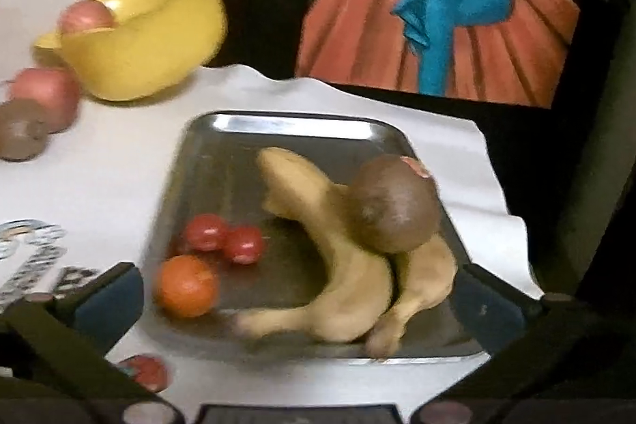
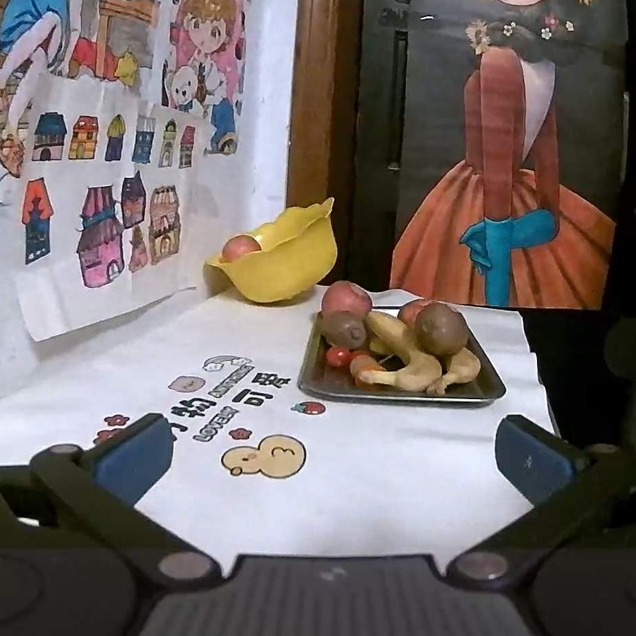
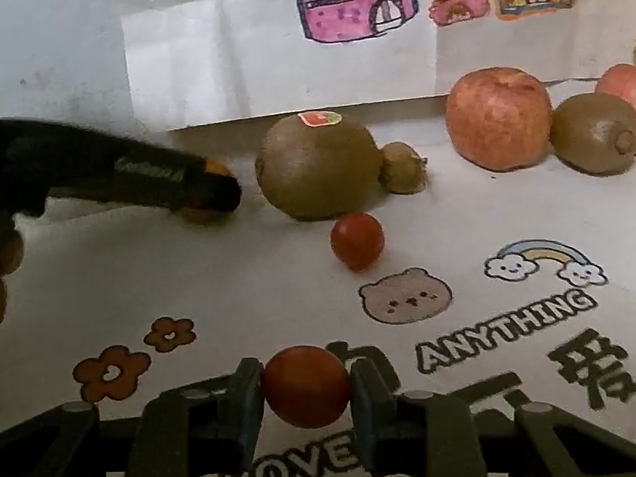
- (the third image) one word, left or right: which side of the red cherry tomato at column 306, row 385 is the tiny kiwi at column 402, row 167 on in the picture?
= right
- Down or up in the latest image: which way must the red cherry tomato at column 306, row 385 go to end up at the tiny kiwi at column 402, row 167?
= up
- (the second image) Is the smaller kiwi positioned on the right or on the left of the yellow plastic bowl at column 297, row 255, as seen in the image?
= right
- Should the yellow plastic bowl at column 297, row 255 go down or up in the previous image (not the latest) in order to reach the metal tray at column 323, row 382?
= down
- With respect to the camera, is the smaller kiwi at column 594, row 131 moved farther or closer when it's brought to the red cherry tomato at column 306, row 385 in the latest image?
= closer
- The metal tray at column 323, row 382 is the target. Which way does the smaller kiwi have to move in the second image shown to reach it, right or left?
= left
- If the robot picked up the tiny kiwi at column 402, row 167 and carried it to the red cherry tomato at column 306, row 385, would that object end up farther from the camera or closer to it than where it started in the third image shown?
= closer
